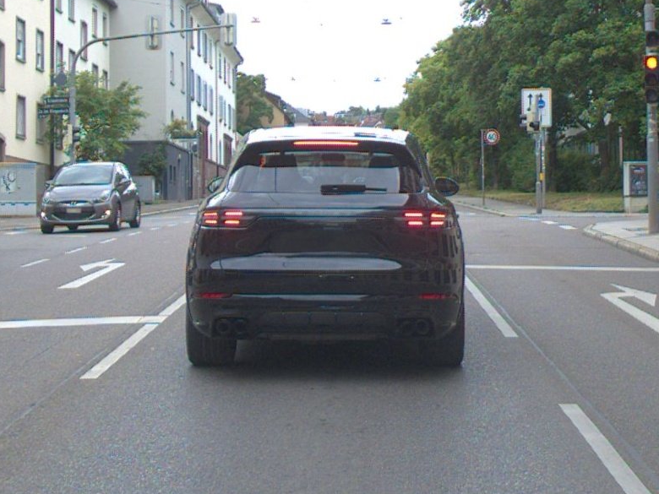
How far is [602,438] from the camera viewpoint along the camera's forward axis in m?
7.35

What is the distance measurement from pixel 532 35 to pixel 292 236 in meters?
41.0

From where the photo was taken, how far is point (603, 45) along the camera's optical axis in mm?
47266

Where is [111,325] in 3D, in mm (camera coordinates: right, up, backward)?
(-1941, -658, -12378)

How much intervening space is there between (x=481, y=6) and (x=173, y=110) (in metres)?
23.8

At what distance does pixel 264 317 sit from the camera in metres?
8.95

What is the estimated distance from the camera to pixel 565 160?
216 ft

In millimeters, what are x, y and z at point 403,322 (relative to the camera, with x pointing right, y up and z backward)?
(516, -496, -9515)

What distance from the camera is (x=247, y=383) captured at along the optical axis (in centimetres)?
926

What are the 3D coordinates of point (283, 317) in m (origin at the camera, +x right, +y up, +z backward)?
(-0.29, -0.44, -8.93)

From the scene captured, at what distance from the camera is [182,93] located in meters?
79.1

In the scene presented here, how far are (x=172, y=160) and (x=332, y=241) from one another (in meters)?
66.4

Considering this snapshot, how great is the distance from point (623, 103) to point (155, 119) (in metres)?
33.5

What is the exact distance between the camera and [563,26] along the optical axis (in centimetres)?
4649

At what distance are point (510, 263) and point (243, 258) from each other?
10965mm

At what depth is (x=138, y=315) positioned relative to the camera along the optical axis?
42.9ft

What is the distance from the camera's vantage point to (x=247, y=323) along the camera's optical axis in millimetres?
9070
